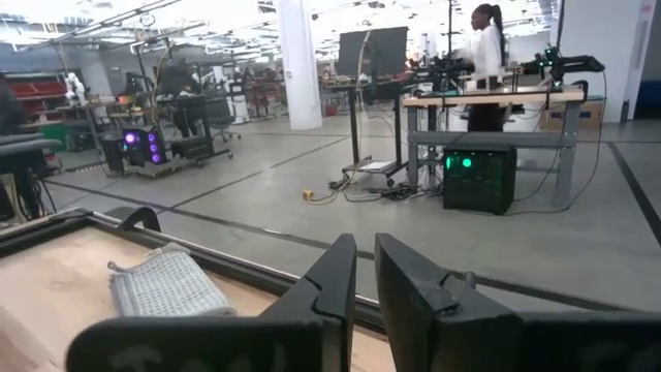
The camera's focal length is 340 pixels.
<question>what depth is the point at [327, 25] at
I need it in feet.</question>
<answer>16.9 feet</answer>
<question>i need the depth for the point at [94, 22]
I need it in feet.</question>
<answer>15.1 feet</answer>
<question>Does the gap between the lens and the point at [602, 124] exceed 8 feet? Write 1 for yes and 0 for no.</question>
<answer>1</answer>
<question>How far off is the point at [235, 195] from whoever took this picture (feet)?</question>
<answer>10.7 feet</answer>
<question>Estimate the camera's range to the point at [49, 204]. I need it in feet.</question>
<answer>4.3 feet</answer>
